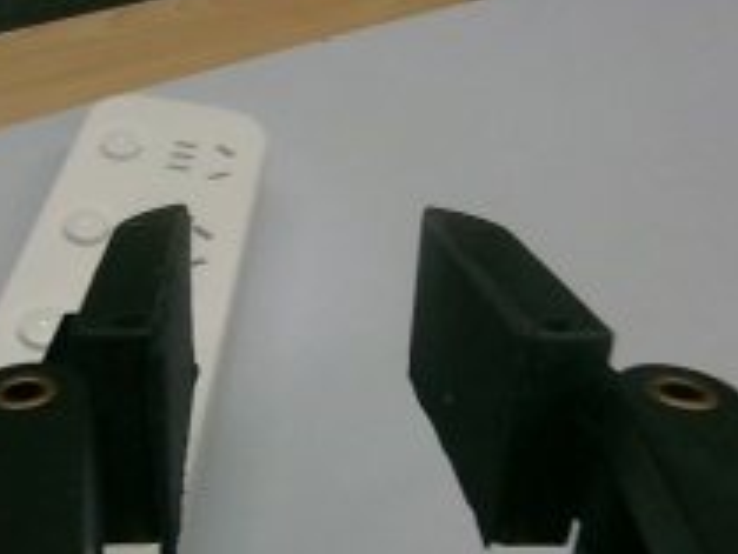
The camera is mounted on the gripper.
> What's the camera's distance to pixel (372,262) in millimeters? Number only.
299
> What's the camera's distance to pixel (33,329) in millimeters? Number only.
209
> What's the camera's distance to pixel (347,354) in millimeters? Number only.
267
> What's the camera's distance to pixel (270,287) in millimeters? Number only.
281
> What's the camera's distance to pixel (552,478) in millimeters? Number only.
87
> What's the camera's distance to pixel (510,209) in millimeters? Number only.
334
> How far is pixel (347,354) away from pixel (372,262) in millimeters? Number only.
46
